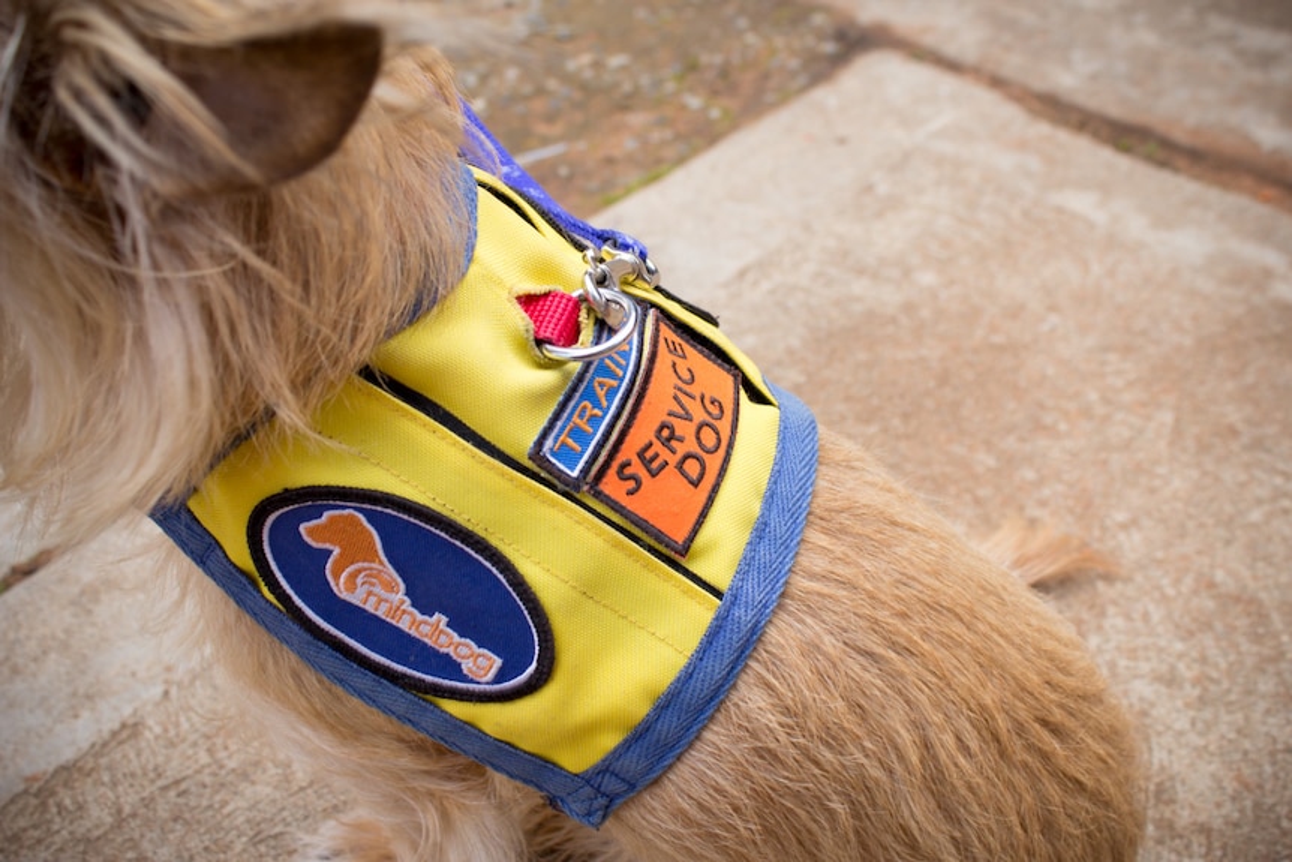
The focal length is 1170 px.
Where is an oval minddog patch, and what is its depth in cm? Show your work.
Location: (403, 592)
Edges: (254, 514), (550, 667)
Size in pixels = √((550 - 254)² + (667 - 514)²) = 333 px
Physical size ≈ 9.7 cm
Distance from the camera = focal length × physical size / size in pixels = 1170 × 9.7 / 333 = 34.1 cm
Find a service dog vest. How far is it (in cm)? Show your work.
Location: (523, 523)
Edges: (173, 537), (802, 514)
Size in pixels = √((802 - 173)² + (537 - 514)²) = 629 px
Physical size ≈ 18.6 cm
Distance from the camera = focal length × physical size / size in pixels = 1170 × 18.6 / 629 = 34.6 cm
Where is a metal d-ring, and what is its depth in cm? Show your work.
Location: (609, 317)
Edges: (562, 360), (630, 297)
Size in pixels = √((630 - 562)² + (360 - 297)²) = 93 px
Physical size ≈ 2.9 cm
Distance from the camera = focal length × physical size / size in pixels = 1170 × 2.9 / 93 = 36.5 cm
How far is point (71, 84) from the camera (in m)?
0.256
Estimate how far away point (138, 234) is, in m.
0.280
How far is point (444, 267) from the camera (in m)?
0.338
